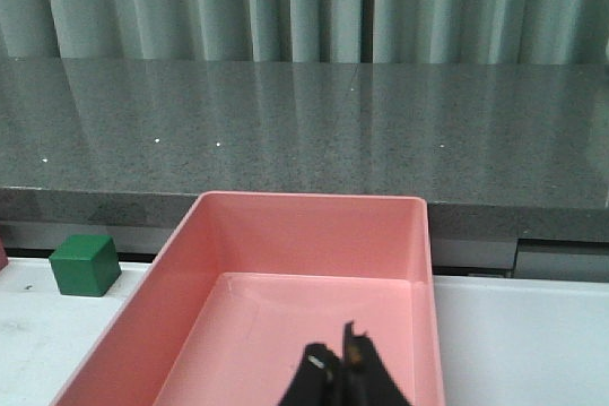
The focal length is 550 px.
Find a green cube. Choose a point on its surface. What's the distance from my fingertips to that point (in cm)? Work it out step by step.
Where the fingertips would meet: pixel (344, 383), depth ≈ 11.7 cm
Green cube: pixel (86, 267), depth ≈ 59.1 cm
Forward = object depth − fingertip depth = 59.1 − 11.7 = 47.4 cm
Right of the fingertips ≈ -26.0 cm
Down from the fingertips ≈ 0.6 cm
Distance = √(forward² + right² + down²) = √(47.4² + (-26.0)² + 0.6²) = 54.1 cm
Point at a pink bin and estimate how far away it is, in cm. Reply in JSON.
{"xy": [261, 275], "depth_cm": 63.3}
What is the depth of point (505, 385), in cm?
48.9
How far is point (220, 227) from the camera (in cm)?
60.9
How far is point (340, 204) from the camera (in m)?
0.580
